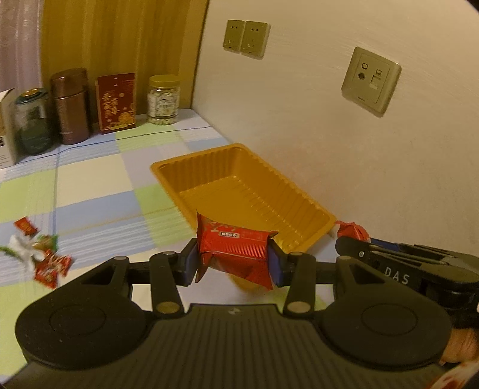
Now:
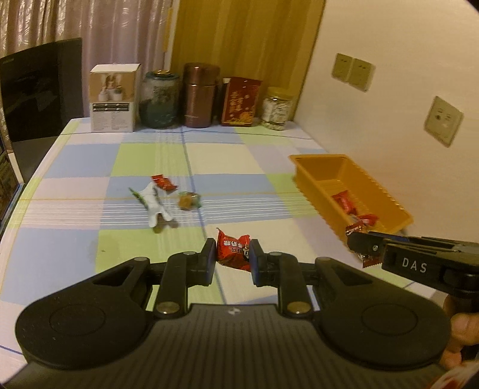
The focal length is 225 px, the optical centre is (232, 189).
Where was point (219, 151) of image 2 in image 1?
[89, 170]
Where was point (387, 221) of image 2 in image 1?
[302, 226]
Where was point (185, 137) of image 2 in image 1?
[60, 159]
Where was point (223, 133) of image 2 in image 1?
[101, 143]
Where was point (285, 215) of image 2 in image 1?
[148, 246]
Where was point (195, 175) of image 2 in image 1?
[59, 208]
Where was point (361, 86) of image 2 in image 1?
[255, 53]
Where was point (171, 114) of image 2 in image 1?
[45, 136]
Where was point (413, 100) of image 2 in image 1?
[323, 57]
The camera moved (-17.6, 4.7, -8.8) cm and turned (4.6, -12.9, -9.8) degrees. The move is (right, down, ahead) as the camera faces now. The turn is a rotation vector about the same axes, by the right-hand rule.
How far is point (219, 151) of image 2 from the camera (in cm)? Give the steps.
Same point in image 1: (89, 170)
Lens distortion: too large to triangulate
Depth ≈ 58.5 cm
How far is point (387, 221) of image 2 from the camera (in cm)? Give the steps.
Same point in image 1: (302, 226)
Lens distortion: too large to triangulate
Depth ≈ 44.0 cm
